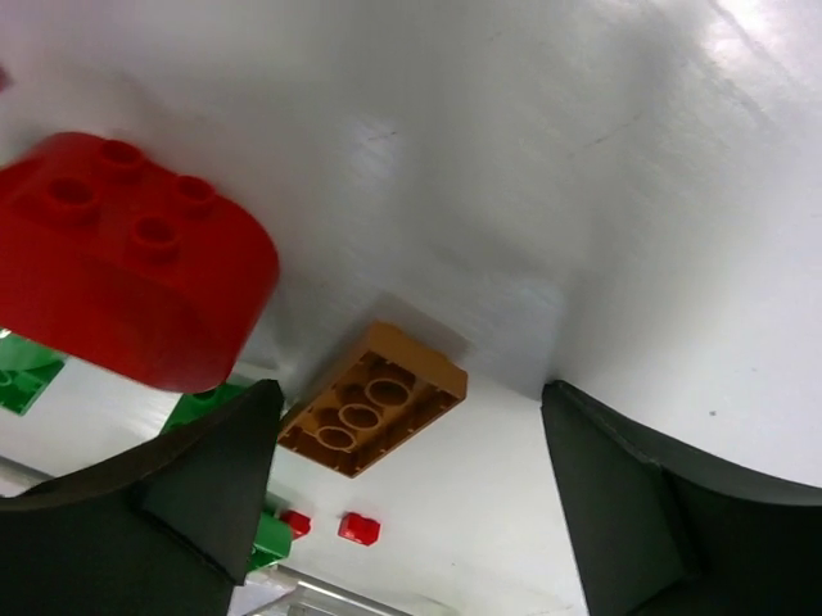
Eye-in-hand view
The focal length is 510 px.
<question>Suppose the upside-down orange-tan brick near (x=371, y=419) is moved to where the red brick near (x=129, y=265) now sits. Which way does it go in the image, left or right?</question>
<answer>Left.</answer>
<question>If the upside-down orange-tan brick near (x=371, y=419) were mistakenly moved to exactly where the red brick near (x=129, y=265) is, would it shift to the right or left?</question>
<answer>Left.</answer>
